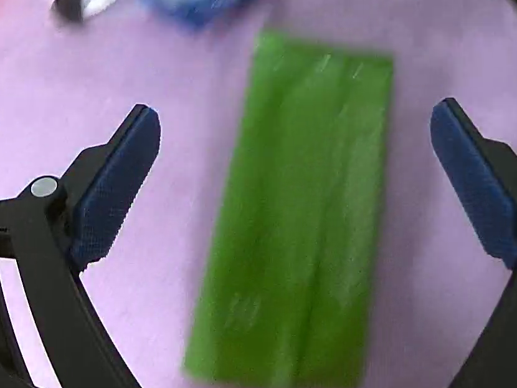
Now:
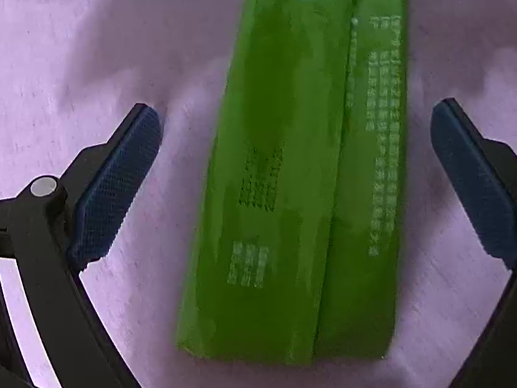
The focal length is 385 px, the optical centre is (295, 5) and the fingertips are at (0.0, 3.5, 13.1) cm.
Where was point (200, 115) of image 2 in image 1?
[207, 197]
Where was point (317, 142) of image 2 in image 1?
[305, 216]
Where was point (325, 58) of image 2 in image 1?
[315, 147]
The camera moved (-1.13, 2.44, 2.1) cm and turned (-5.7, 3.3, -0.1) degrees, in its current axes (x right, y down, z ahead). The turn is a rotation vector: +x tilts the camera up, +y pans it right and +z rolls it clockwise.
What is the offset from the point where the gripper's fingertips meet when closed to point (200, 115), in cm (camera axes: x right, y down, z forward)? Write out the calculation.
Match in image 1: (207, 197)
Lens distortion: too large to triangulate
Depth ~ 12.0 cm
Right of the camera ~ -3.1 cm
Down from the camera ~ 3.6 cm
From the fingertips = (right, down, depth) - fingertips = (-3.1, 3.6, 12.0) - (0.0, 3.5, 13.1) = (-3.1, 0.1, -1.1) cm
Between the fingers? maybe
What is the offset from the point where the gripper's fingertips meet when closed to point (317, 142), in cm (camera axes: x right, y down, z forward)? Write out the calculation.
Match in image 1: (305, 216)
Lens distortion: noticeable, but triangulation still works here
Corrected for the turn = (305, 216) rotated by (5.7, -3.3, 0.1) degrees = (283, 169)
Disparity in x = 283 - 317 = -34 px
Pixels from centre = 283 - 295 = -12 px
Depth = (focal length * move right - pixels from centre * move ahead) / disparity = (385 * (-1.13) - (-12) * 2.1) / (-34) = (-435.05 - (-25.2)) / (-34) = -409.85 / (-34) = 12.1 cm
Right of the camera ~ 0.8 cm
Down from the camera ~ 4.5 cm
From the fingertips = (right, down, depth) - fingertips = (0.8, 4.5, 12.1) - (0.0, 3.5, 13.1) = (0.8, 1.0, -1.0) cm
Between the fingers? yes
